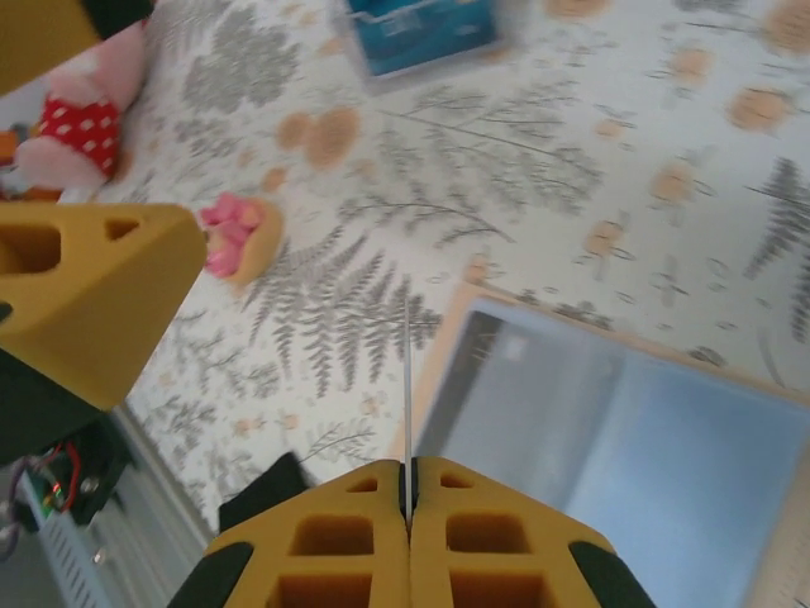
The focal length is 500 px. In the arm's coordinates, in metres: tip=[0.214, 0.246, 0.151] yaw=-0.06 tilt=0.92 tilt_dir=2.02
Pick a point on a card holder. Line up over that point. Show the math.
Card holder: at (633, 418)
Going straight down, the gripper lands at: (586, 472)
Gap right in the picture: about 0.021 m
Gap up in the picture: about 0.019 m
Picture right, in the arm's axes = (cos(yaw), sin(yaw)) = (cos(-0.06), sin(-0.06)) = (0.998, -0.060)
Picture up, in the arm's axes = (-sin(yaw), cos(yaw)) = (0.060, 0.998)
Move = gap right * picture right + gap up * picture up = 0.021 * (0.998, -0.060) + 0.019 * (0.060, 0.998) = (0.022, 0.018) m
Target = tip + move = (0.214, 0.246) + (0.022, 0.018) = (0.236, 0.264) m
Length of the move = sqrt(0.022^2 + 0.018^2) = 0.028 m
Lined up to begin with (within 0.02 m)? 0.028 >= 0.02, so no
